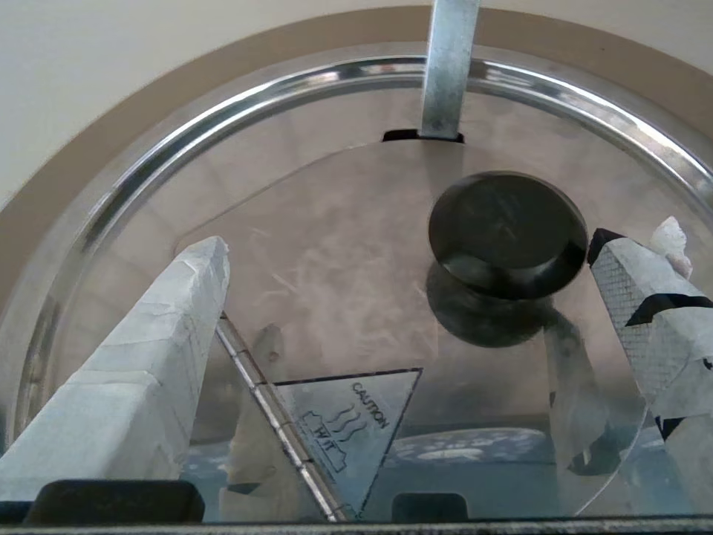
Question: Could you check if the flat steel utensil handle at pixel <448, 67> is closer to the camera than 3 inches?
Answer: no

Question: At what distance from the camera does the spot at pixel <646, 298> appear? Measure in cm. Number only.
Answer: 9.2

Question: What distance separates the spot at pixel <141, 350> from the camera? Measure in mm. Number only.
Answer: 84

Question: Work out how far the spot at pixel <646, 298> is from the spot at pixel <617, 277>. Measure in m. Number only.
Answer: 0.012

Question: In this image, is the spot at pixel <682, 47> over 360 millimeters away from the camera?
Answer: no

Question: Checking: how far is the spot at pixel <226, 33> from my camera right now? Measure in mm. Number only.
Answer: 226

